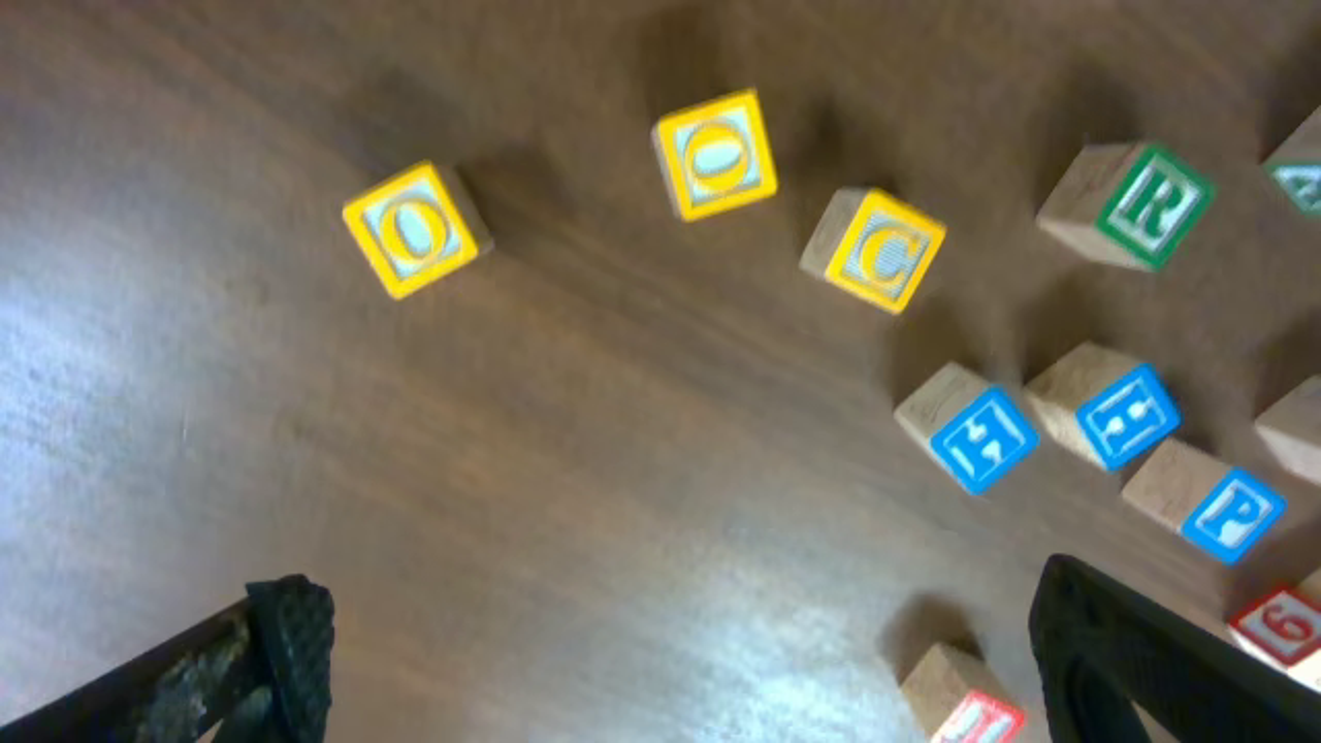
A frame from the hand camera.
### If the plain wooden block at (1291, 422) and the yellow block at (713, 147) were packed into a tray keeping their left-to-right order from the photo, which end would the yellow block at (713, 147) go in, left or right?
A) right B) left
B) left

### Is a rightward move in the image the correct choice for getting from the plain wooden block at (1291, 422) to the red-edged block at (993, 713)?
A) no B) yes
A) no

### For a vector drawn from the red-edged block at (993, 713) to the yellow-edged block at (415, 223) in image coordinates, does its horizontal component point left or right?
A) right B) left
B) left

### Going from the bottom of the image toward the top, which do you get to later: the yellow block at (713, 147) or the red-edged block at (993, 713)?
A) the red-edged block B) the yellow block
B) the yellow block

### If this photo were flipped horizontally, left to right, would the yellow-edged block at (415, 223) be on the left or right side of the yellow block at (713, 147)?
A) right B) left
A) right

